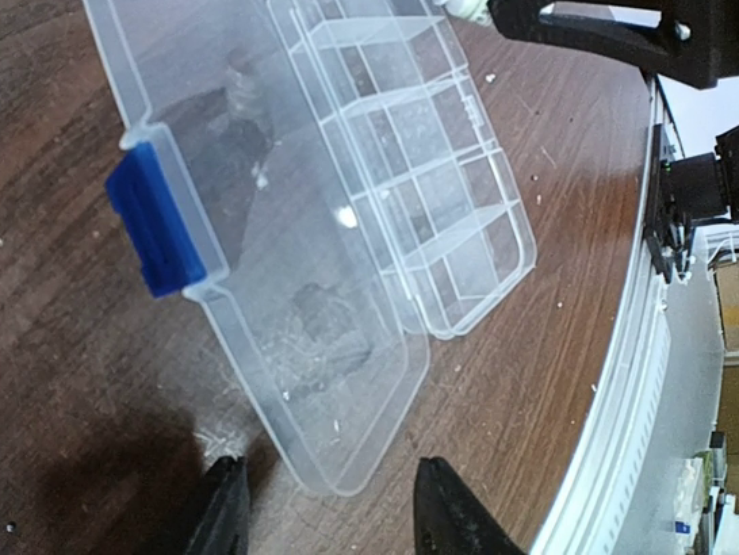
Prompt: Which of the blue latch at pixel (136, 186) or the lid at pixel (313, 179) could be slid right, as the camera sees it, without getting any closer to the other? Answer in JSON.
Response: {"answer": "the lid"}

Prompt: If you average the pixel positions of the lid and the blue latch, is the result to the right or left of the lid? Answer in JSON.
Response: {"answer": "left"}

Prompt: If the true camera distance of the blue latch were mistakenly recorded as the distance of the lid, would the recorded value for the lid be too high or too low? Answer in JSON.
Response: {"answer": "too low"}

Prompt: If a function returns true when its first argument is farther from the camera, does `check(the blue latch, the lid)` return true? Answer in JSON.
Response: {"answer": "no"}

